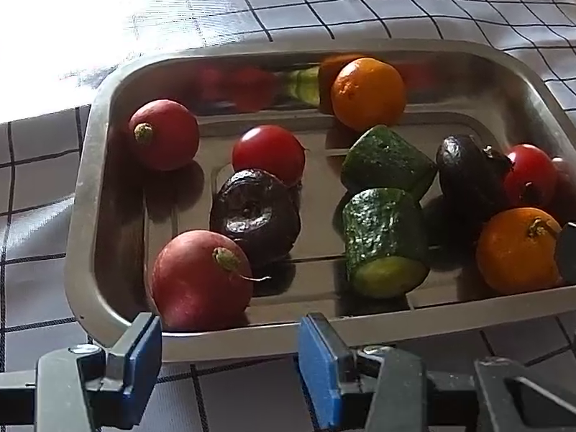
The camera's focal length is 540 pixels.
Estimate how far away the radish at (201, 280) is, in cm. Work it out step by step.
Physical size ≈ 3.8 cm
Endpoints: (149, 280), (253, 280)
Size in pixels = 253 - 149 = 104 px
Distance = focal length · physical size / size in pixels = 540 · 3.8 / 104 = 19.7 cm
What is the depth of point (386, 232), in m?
0.201
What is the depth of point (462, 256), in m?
0.232
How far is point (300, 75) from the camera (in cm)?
29.0
